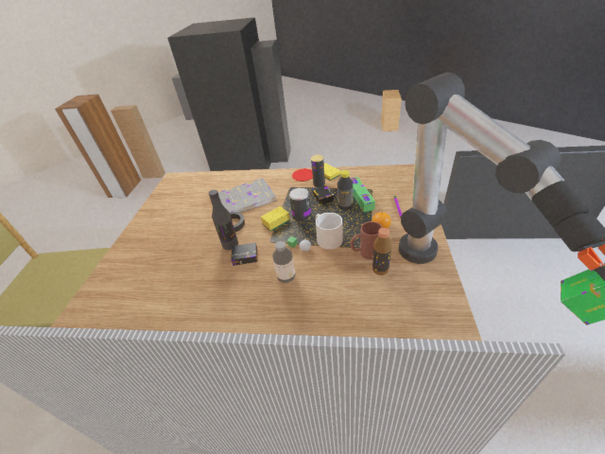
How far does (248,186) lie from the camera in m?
1.423

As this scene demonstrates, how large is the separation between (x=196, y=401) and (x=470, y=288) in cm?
154.2

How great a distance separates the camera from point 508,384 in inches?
23.91

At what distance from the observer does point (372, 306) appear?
925 mm

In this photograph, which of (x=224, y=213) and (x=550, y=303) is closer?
(x=224, y=213)

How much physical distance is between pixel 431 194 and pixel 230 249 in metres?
0.689

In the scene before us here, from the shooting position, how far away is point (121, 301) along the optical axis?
40.49 inches

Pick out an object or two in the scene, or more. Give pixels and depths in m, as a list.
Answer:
- bottle [345, 191]: 1.209 m
- box [363, 196]: 1.251 m
- mug [329, 235]: 1.070 m

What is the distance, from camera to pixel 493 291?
175.8cm

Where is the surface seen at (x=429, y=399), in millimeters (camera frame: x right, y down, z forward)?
(267, 362, 681)

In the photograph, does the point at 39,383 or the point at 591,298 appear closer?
the point at 591,298

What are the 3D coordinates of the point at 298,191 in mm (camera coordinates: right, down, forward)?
(-16, -131, 1197)

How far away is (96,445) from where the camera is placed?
137.4 centimetres

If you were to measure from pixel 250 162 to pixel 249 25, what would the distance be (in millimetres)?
1022

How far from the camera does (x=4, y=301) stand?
1.421 meters

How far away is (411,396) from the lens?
68.0 cm

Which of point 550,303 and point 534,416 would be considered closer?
point 534,416

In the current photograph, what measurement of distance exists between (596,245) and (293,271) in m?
0.724
